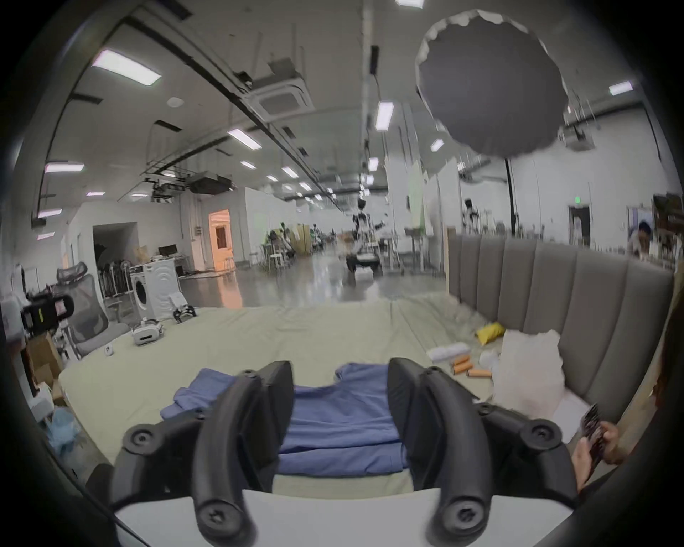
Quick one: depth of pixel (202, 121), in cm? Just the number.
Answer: 412.9
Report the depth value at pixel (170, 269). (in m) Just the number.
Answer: 2.241
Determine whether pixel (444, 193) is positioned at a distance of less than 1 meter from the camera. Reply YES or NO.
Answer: NO
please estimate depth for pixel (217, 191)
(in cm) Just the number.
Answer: 634.9
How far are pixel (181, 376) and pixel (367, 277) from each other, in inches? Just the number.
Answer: 130.6
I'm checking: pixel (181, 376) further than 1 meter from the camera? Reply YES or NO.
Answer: NO
